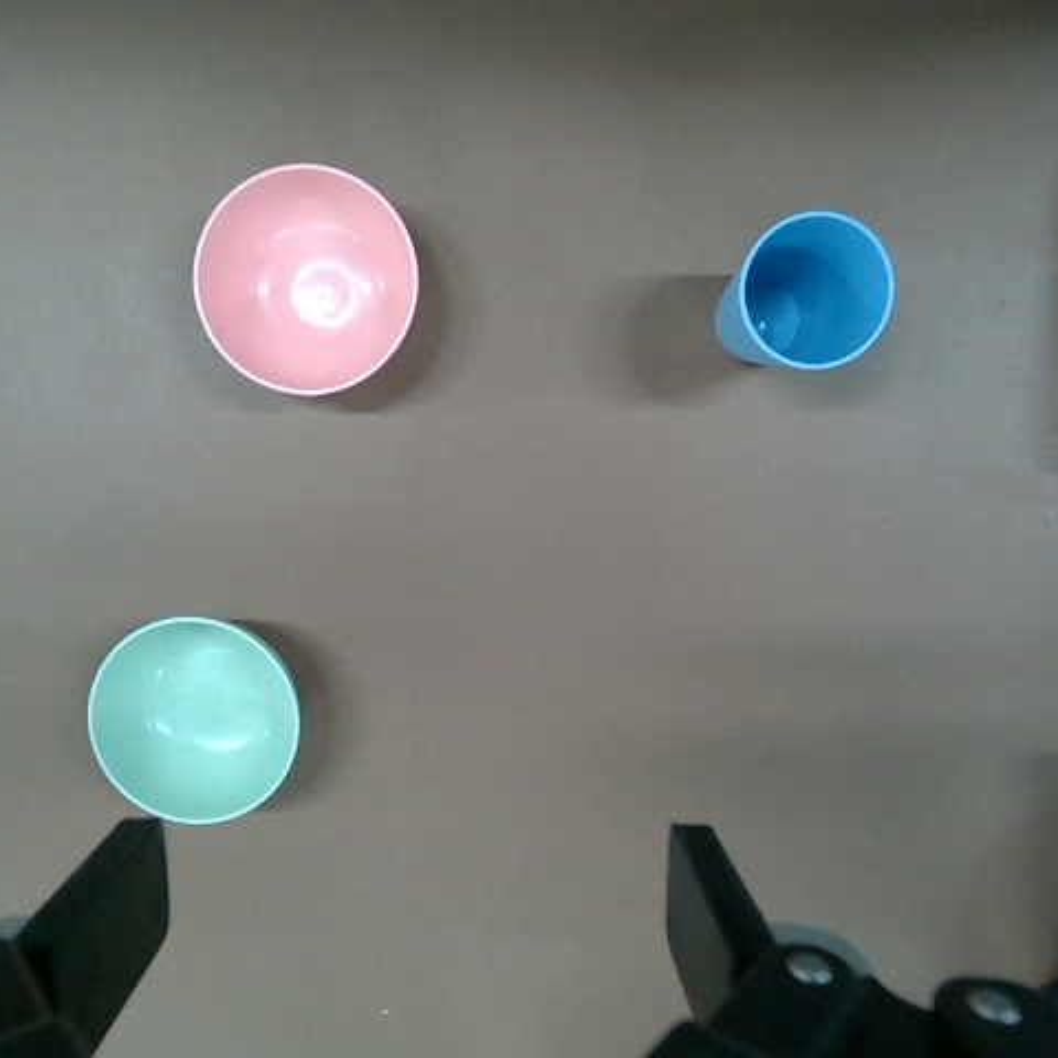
Is the pale green bowl at 192,719 too wide for the robot's fingers, which open to 57 mm?
1) Yes
2) No
1
Horizontal direction for moving the pale green bowl at 192,719 to the blue cup? (left/right)
1) left
2) right
2
what move in the camera's directions, left/right, up/down and forward/back, gets the pink bowl at 307,276 to where the blue cup at 812,292 is?
1) right: 318 mm / down: 16 mm / back: 22 mm
2) left: 318 mm / down: 16 mm / back: 22 mm
1
If the robot picked up the pale green bowl at 192,719 and carried it over to the pink bowl at 307,276, would it move up or down in the image?
1) up
2) down
1
